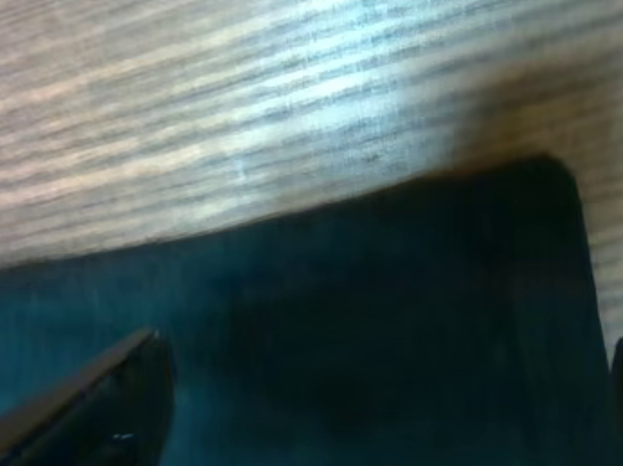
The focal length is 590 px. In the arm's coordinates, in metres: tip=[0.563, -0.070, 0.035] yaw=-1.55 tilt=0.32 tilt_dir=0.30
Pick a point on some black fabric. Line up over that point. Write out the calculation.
Black fabric: at (379, 322)
Where the gripper would land: (406, 284)
Error right in the image ≈ -0.006 m
Error up in the image ≈ -0.010 m
Image right, in the arm's axes = (cos(yaw), sin(yaw)) = (cos(-1.55), sin(-1.55)) = (0.021, -1.000)
Image up, in the arm's axes = (-sin(yaw), cos(yaw)) = (1.000, 0.021)
Move = error right × image right + error up × image up = -0.006 × (0.021, -1.000) + (-0.010) × (1.000, 0.021) = (-0.010, 0.006) m
New position = tip + move = (0.563, -0.070) + (-0.010, 0.006) = (0.553, -0.064) m
Distance to move = √((-0.010)² + 0.006²) = 0.012 m
Lined up before moving (within 0.02 m)? 0.012 < 0.02, so yes
